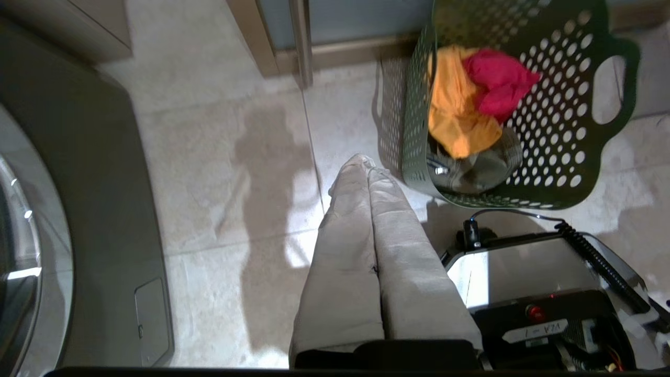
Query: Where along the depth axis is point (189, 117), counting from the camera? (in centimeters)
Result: Roughly 79.7 cm from the viewpoint.
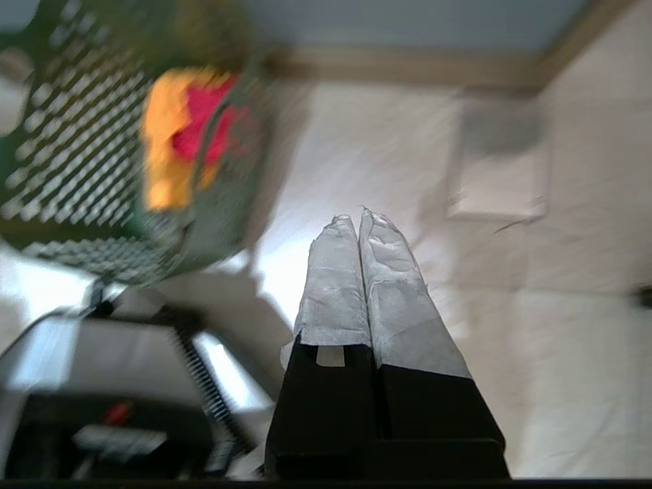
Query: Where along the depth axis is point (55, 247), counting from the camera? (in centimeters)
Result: Roughly 60.2 cm from the viewpoint.
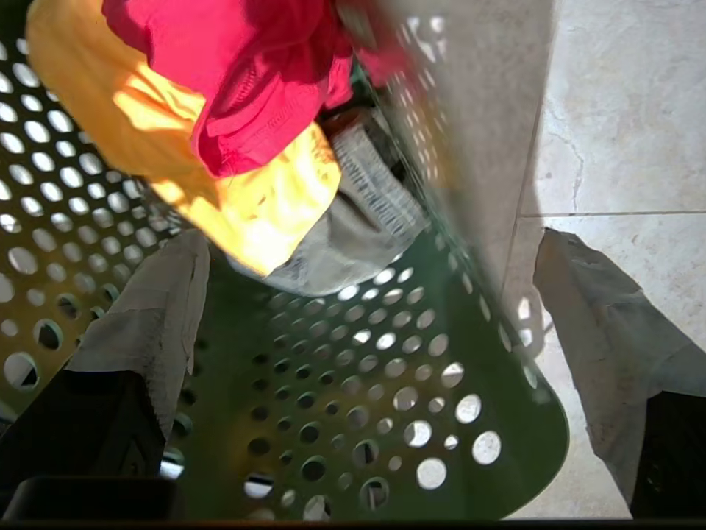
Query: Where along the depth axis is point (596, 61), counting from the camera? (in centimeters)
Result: Roughly 45.4 cm from the viewpoint.
